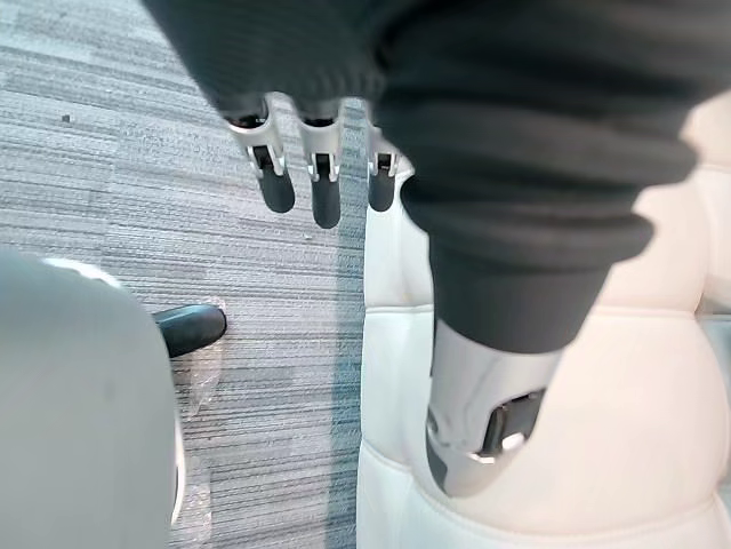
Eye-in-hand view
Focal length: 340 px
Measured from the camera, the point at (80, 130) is five hundred twelve millimetres away.
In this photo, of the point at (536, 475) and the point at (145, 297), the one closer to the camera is the point at (536, 475).
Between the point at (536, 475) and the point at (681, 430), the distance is one hundred forty-four millimetres.
